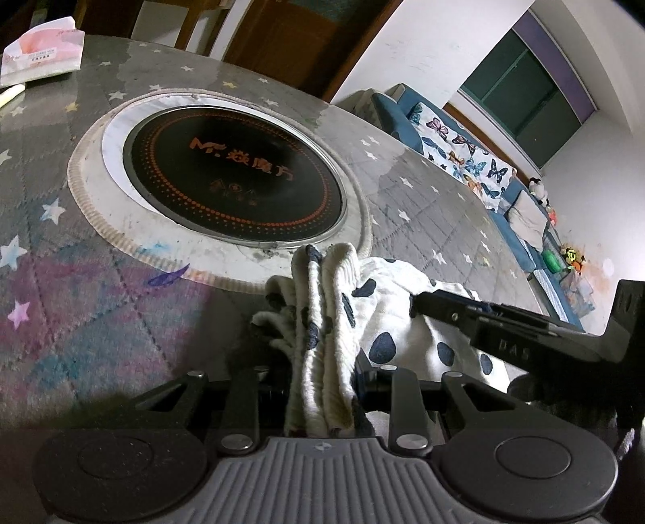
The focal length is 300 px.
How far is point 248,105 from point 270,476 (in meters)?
0.42

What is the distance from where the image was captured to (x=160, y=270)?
0.16 meters

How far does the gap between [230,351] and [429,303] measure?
0.13 metres

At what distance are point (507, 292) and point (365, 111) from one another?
169.0 cm

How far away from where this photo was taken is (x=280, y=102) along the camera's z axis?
0.40m

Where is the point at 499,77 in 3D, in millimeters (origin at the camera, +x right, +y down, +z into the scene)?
(1809, -2141, 2157)

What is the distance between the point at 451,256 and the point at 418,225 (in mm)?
62

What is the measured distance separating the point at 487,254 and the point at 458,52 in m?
2.09

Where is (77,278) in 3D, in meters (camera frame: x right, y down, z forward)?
(-0.138, -0.003, 0.126)

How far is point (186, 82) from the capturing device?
31.4cm

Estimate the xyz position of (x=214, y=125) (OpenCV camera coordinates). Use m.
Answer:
(-0.123, -0.177, 0.286)

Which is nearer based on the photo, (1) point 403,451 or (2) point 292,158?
(1) point 403,451

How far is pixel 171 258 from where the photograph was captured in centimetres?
17.0

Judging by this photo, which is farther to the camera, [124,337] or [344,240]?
[344,240]

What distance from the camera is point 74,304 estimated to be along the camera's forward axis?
11.8 centimetres

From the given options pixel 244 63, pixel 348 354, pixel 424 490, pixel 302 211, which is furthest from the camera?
pixel 244 63

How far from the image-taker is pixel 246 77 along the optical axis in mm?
419

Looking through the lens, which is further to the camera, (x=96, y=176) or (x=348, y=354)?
(x=96, y=176)

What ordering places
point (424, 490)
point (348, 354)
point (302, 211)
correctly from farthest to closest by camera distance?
point (302, 211), point (348, 354), point (424, 490)

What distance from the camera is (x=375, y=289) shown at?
17.8 centimetres

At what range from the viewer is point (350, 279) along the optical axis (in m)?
0.15

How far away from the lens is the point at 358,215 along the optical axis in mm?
314

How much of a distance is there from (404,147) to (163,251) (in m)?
0.58
